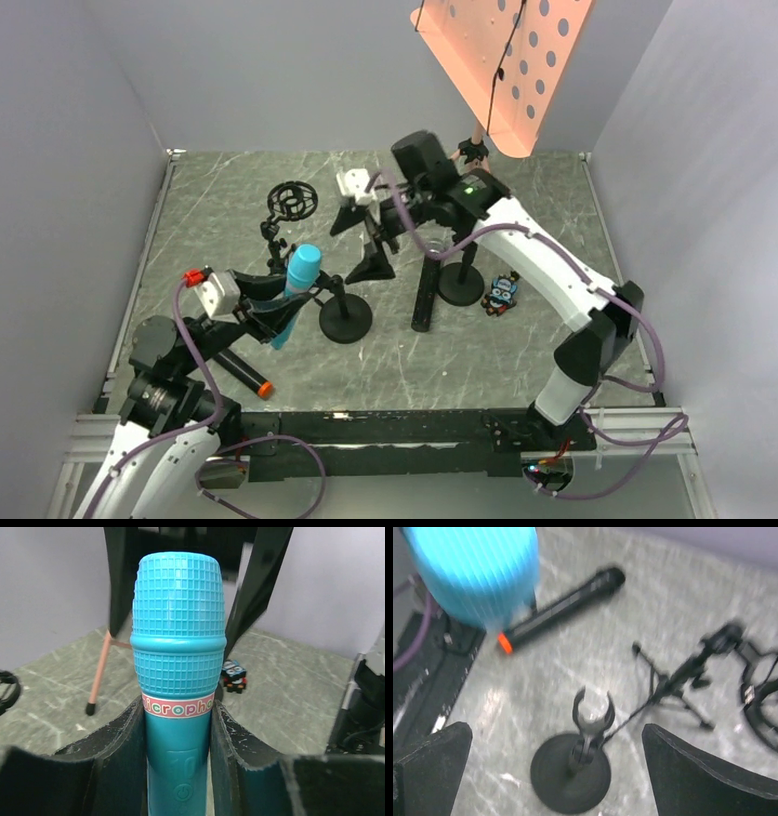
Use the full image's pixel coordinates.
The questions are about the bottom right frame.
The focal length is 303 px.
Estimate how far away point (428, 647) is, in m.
0.481
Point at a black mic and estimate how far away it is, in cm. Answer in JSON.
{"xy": [561, 600], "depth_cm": 49.4}
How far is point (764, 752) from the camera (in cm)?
46.6
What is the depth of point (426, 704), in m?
0.454
